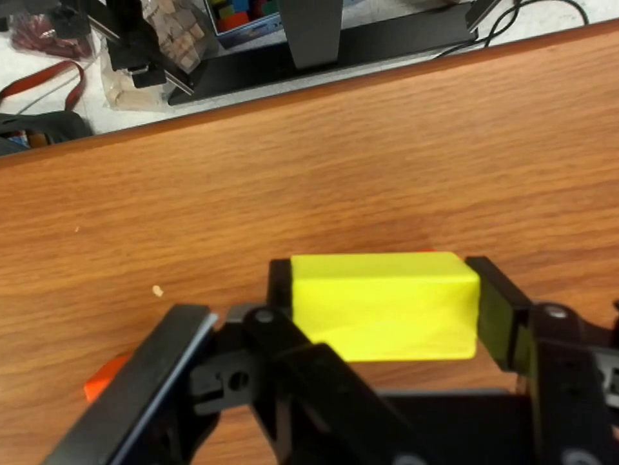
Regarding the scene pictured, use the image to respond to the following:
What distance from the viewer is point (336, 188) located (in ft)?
0.700

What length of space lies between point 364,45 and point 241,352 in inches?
31.76

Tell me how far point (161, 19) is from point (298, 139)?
2.522 feet

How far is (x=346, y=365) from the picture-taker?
3.72 inches

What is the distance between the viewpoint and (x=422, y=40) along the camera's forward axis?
32.41 inches

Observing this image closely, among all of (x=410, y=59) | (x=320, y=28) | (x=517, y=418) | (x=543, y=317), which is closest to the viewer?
(x=517, y=418)

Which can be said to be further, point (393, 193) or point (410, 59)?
point (410, 59)

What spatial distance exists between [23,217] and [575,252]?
0.834 feet

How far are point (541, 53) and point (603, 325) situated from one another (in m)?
0.123

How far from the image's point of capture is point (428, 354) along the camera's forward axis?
0.503 feet

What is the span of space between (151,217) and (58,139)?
2.639 ft

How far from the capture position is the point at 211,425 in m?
0.117

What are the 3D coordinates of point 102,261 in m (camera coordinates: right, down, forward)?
(-0.098, 0.014, 0.223)

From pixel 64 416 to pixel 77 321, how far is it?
0.164 feet

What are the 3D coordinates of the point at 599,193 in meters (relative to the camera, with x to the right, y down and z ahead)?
(0.127, -0.017, 0.208)

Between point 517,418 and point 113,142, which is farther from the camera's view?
point 113,142

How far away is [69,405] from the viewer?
233 millimetres

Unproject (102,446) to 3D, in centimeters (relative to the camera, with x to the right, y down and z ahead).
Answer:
(-3.5, 3.6, 7.9)

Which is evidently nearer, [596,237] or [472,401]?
[472,401]

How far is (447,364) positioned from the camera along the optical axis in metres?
0.223

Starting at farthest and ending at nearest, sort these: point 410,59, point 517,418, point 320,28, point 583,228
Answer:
point 410,59 > point 320,28 > point 583,228 > point 517,418

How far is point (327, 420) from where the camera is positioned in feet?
0.260

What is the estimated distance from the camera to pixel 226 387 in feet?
0.378
